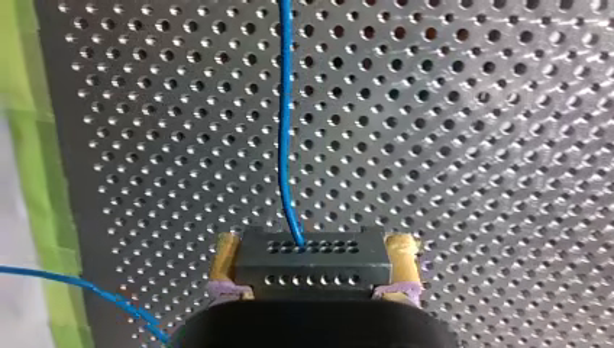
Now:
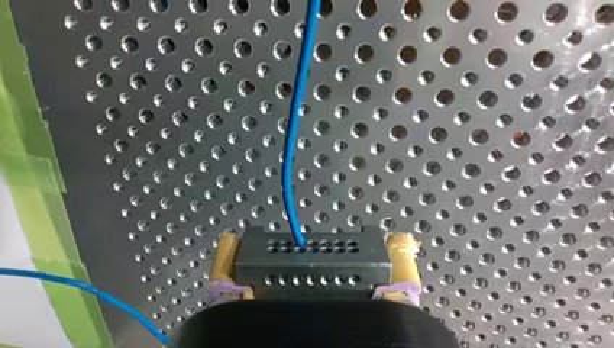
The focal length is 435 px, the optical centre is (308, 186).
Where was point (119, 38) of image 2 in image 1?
[130, 177]
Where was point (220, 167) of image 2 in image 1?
[192, 256]
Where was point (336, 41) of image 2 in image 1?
[265, 183]
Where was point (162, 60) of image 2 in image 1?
[157, 190]
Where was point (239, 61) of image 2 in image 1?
[206, 192]
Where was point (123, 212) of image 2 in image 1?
[121, 286]
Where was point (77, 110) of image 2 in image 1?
[97, 219]
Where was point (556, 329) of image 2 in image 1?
out of view
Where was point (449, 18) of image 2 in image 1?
[329, 173]
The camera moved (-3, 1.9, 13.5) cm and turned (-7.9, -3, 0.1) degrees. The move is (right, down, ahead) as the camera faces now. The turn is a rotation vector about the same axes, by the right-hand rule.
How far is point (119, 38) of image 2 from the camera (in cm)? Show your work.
In image 1: (130, 177)
Lens distortion: small
Without the rotation = (130, 177) rotated by (7.9, 3, -0.1) degrees = (154, 118)
Disparity in y = 118 - 38 = 80 px
Pixels from centre = 118 - 186 = -68 px
Depth = (focal length × move down - pixels from centre × move ahead) / disparity = (435 × 1.9 - (-68) × 13.5) / 80 = (826.5 - (-918)) / 80 = 1744.5 / 80 = 21.8 cm
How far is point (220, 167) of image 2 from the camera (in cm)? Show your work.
In image 1: (192, 256)
Lens distortion: small
Without the rotation = (192, 256) rotated by (7.9, 3, -0.1) degrees = (217, 195)
Disparity in y = 195 - 167 = 28 px
Pixels from centre = 195 - 186 = 9 px
Depth = (focal length × move down - pixels from centre × move ahead) / disparity = (435 × 1.9 - 9 × 13.5) / 28 = (826.5 - 121.5) / 28 = 705 / 28 = 25.2 cm
